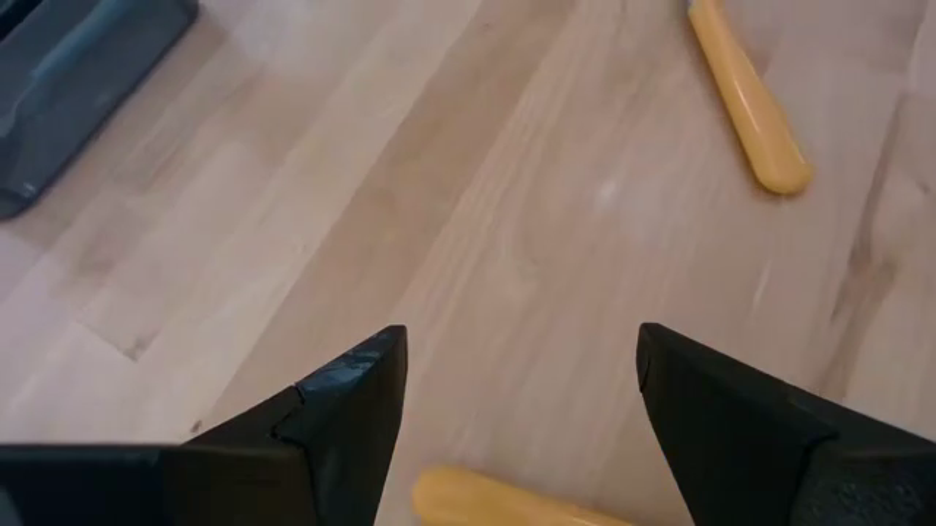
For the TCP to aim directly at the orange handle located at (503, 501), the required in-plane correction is 0.0 centimetres to the left and 6.2 centimetres down.
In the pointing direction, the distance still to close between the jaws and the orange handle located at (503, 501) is 1.5 centimetres.
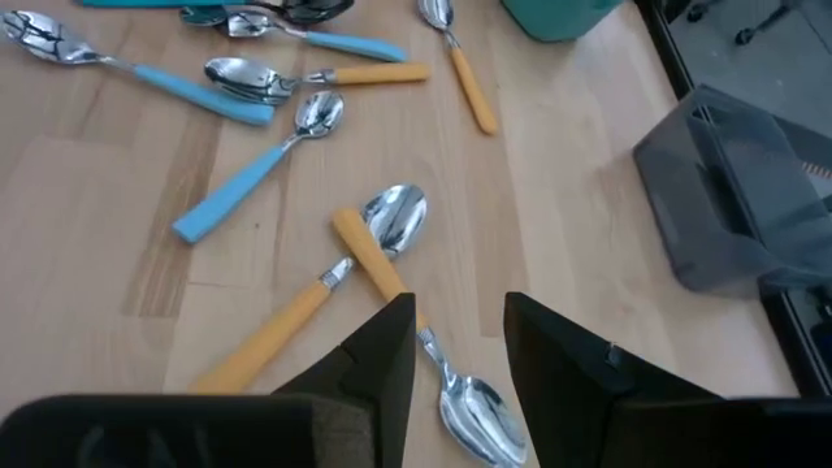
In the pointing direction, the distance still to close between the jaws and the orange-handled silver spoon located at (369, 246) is 15.7 centimetres.
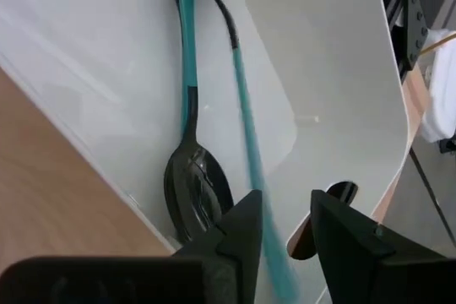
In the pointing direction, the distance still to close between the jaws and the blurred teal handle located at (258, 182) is 7.3 centimetres.
